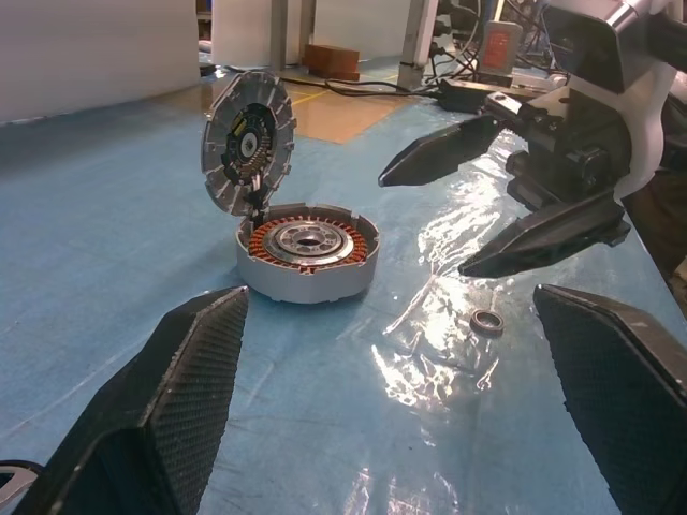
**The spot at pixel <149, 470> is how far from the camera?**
6.0 centimeters

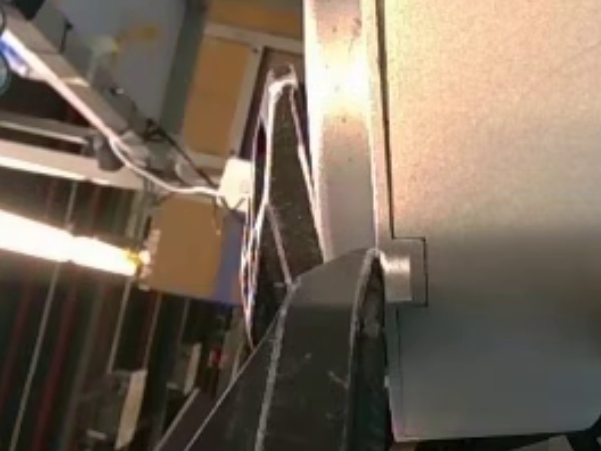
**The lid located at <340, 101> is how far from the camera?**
9.6 centimeters

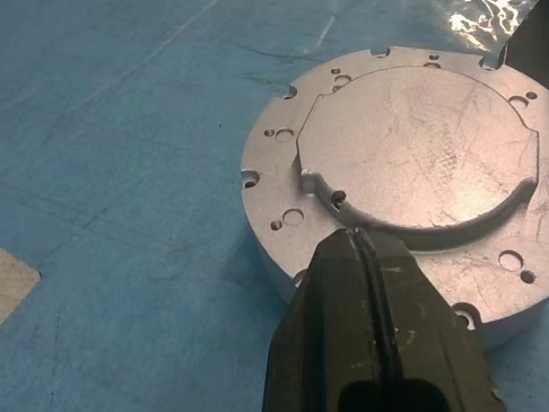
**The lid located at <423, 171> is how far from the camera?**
10.9 centimeters

